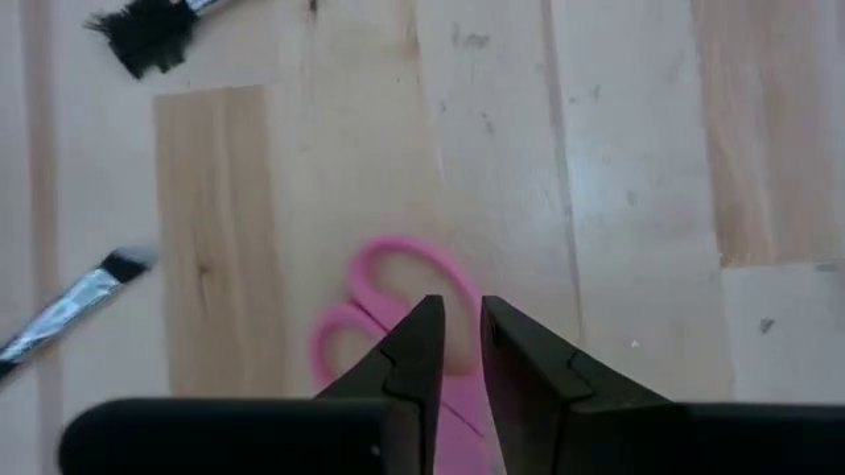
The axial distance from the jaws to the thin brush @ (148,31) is 6 cm.
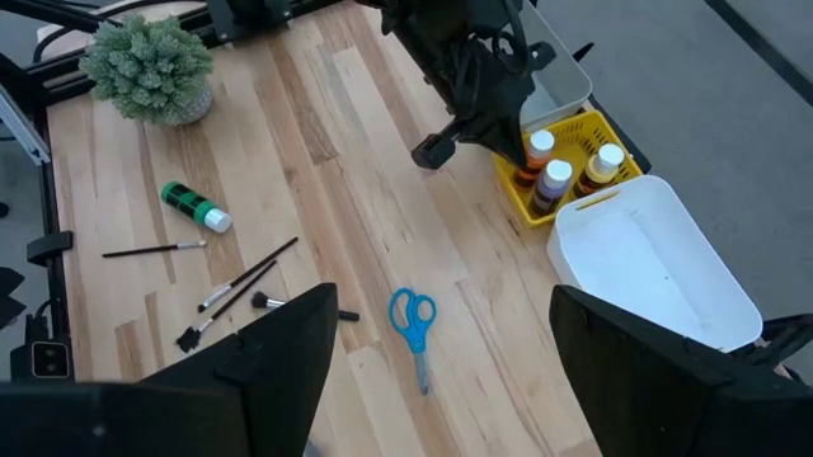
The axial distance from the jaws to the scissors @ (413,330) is 32 cm.
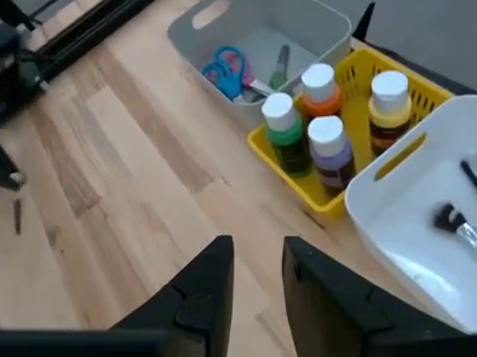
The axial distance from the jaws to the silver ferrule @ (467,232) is 18 cm.
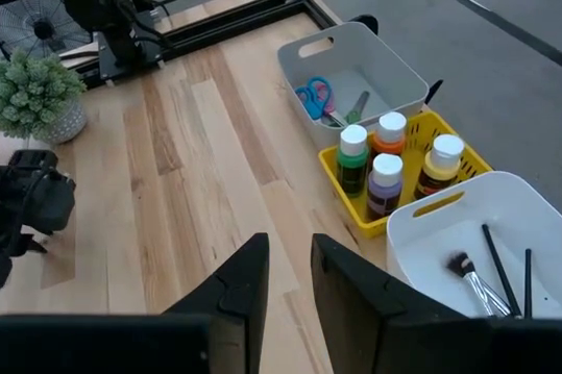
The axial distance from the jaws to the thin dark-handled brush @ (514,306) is 16 cm.
